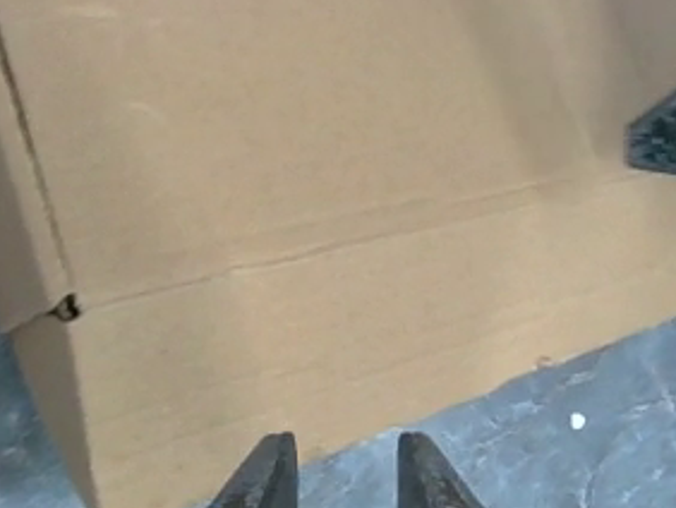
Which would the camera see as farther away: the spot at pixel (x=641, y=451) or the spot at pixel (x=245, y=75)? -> The spot at pixel (x=641, y=451)
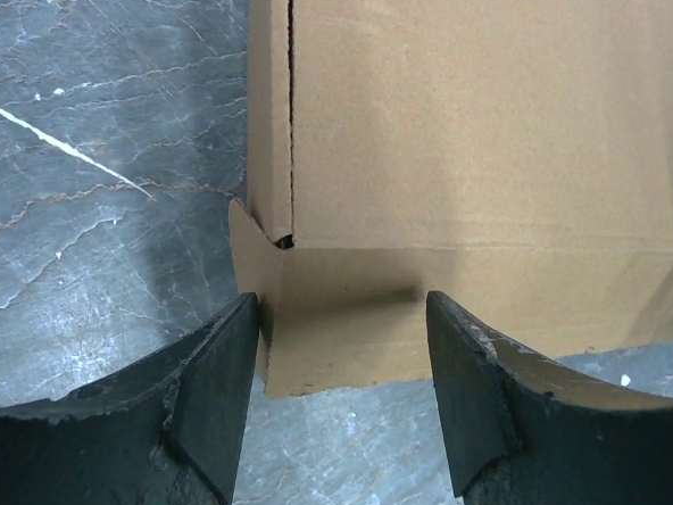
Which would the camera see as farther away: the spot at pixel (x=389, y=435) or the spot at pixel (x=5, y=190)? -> The spot at pixel (x=389, y=435)
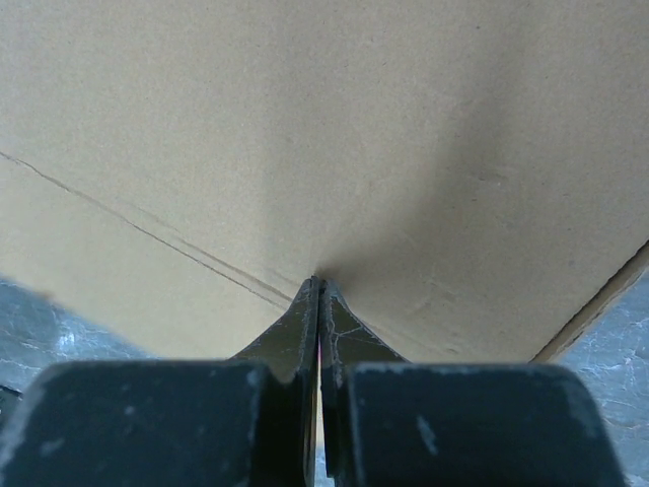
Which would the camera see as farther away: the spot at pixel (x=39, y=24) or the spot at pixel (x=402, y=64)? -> The spot at pixel (x=39, y=24)
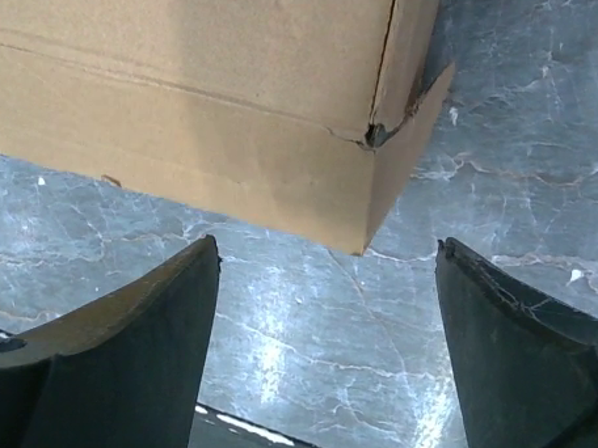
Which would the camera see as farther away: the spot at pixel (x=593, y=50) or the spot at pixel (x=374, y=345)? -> The spot at pixel (x=374, y=345)
